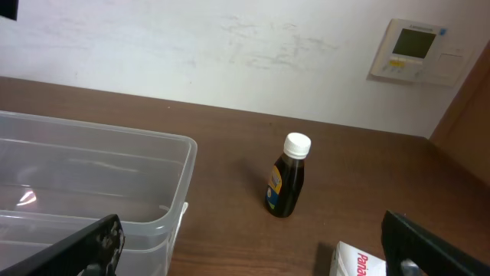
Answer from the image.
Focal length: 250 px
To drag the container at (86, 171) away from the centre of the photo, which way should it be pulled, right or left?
left
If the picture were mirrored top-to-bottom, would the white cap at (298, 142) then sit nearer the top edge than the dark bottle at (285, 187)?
no
